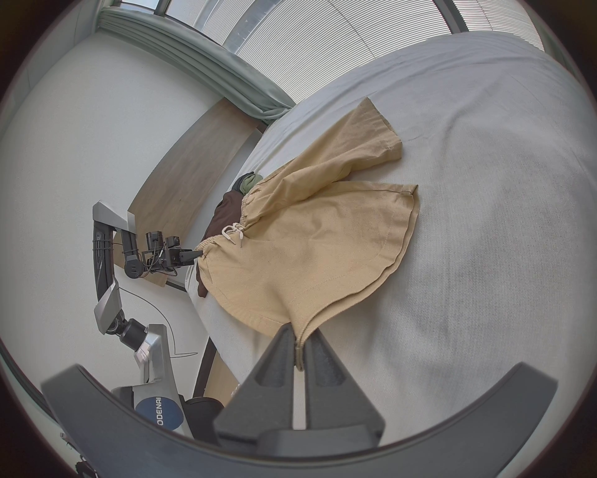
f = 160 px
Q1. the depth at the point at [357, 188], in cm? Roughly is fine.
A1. 23 cm.

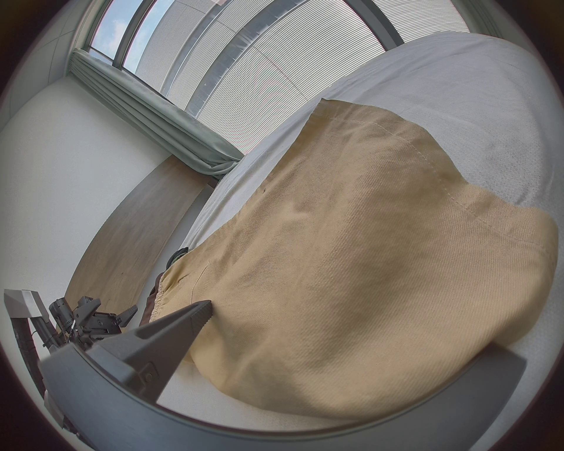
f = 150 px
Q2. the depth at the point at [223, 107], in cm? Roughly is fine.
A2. 86 cm.

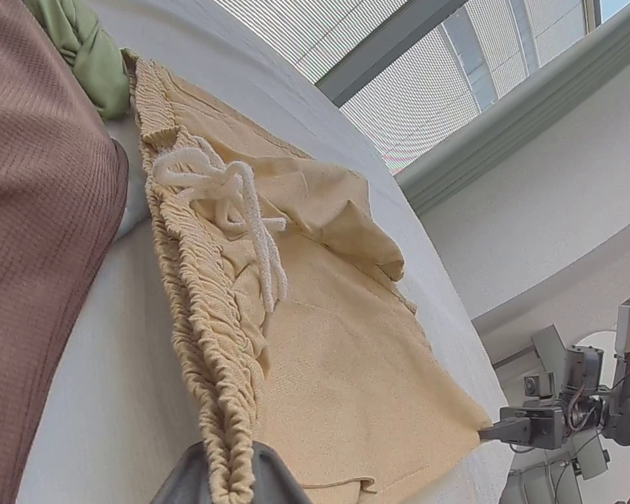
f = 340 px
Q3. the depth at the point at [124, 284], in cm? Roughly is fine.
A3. 15 cm.

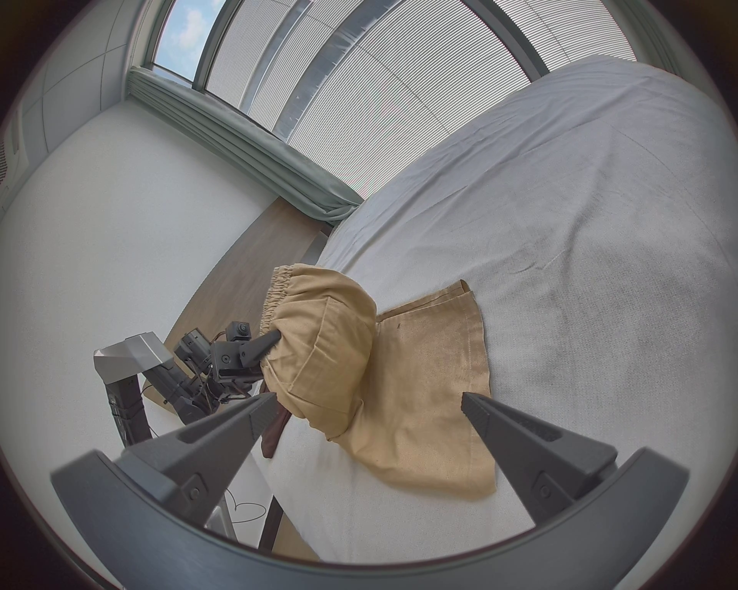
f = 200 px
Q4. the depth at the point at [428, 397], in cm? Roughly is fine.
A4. 22 cm.

